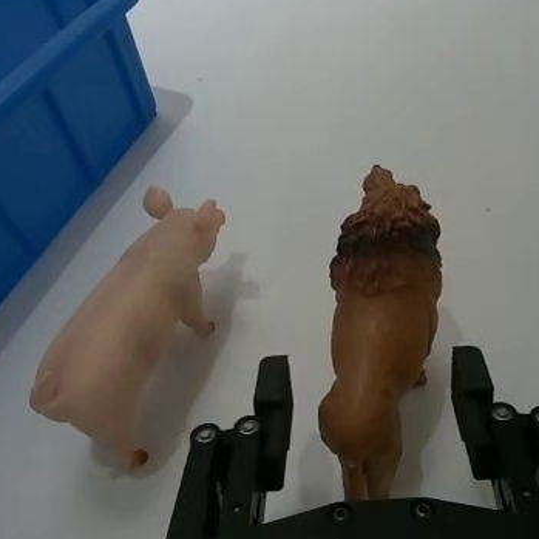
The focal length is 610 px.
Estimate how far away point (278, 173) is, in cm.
29.1
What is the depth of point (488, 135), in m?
0.30
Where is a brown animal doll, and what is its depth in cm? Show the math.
Pixel: (385, 271)
Edge pixels: (333, 330), (433, 338)
Size in the image = sqrt((433 - 333)**2 + (338 - 330)**2) = 100 px
Real size ~ 2.8 cm
Distance = focal length * real size / size in the image = 610 * 2.8 / 100 = 17.1 cm
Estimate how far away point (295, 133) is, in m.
0.31
